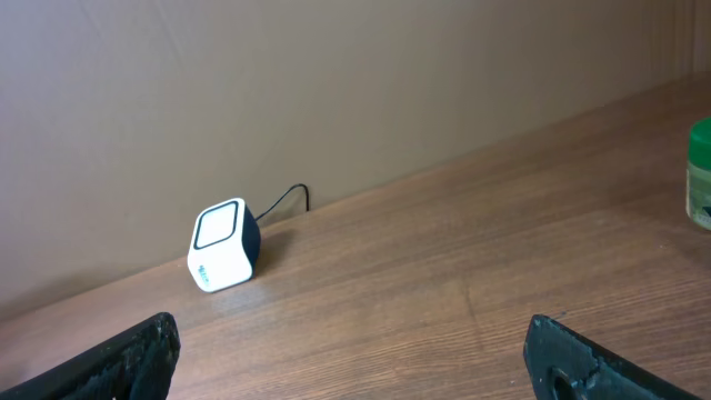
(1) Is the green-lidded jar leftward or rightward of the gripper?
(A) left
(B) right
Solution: B
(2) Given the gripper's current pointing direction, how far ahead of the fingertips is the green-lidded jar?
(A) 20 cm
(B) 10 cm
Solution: A
